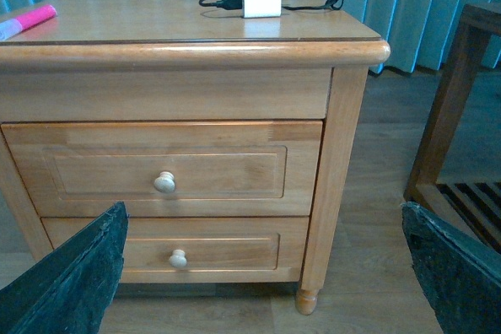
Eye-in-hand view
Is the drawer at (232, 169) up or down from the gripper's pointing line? down
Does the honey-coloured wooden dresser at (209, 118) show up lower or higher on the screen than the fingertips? Higher.
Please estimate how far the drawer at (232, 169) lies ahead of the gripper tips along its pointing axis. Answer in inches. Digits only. 10.2
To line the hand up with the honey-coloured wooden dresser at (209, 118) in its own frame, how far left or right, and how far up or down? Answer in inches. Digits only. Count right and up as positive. -1.3, -4.0
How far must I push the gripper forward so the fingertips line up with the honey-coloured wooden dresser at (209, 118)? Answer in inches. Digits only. 10.2
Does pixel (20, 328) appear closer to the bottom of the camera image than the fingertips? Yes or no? Yes.
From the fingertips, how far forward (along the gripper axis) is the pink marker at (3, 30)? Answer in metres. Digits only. 0.265
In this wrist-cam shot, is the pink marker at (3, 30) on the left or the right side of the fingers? left
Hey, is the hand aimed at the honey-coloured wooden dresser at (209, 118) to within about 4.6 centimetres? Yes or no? No.
